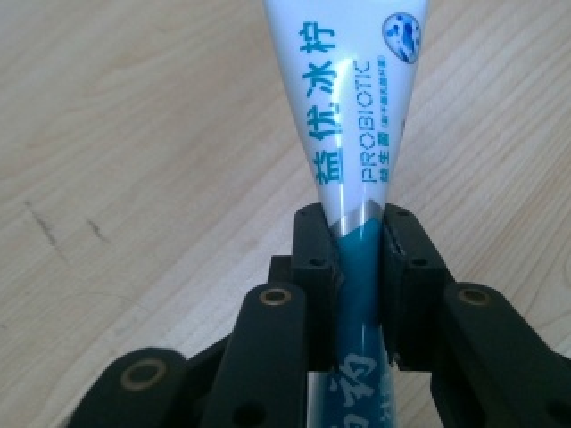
the toothpaste tube at (352, 116) depth value (centimeters) = 9
point (95, 74) distance from lens (centimeters) = 22
point (143, 411) z-depth (centimeters) = 5
